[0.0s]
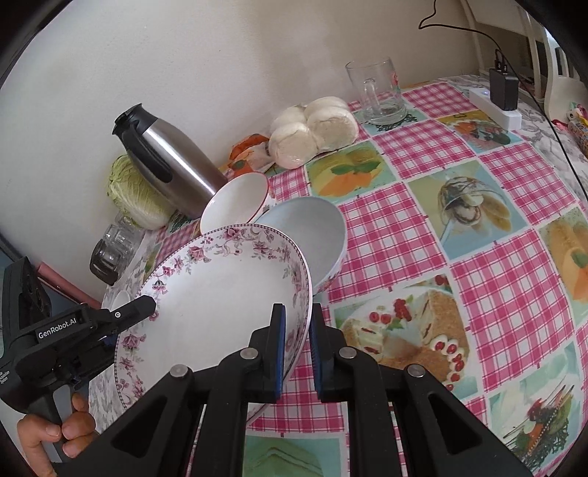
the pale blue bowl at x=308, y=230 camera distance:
24cm
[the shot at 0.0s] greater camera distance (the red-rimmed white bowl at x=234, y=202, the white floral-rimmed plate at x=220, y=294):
The red-rimmed white bowl
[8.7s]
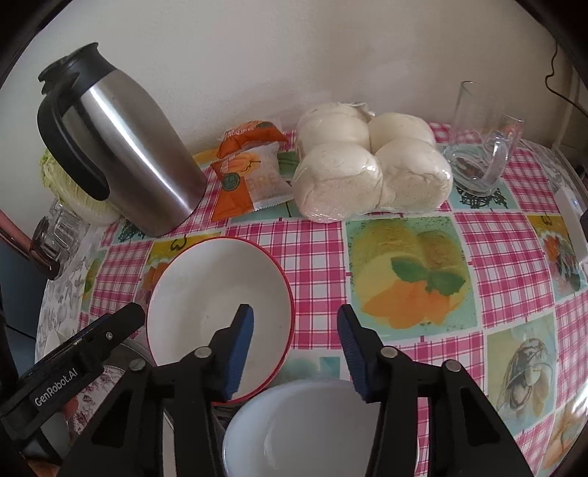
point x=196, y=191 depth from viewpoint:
27cm
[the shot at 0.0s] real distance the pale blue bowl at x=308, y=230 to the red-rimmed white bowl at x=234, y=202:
15cm
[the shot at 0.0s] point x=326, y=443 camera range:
14cm
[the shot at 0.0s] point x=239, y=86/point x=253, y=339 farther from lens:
Point x=239, y=86
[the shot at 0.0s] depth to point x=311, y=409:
17cm
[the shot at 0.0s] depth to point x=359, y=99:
32cm
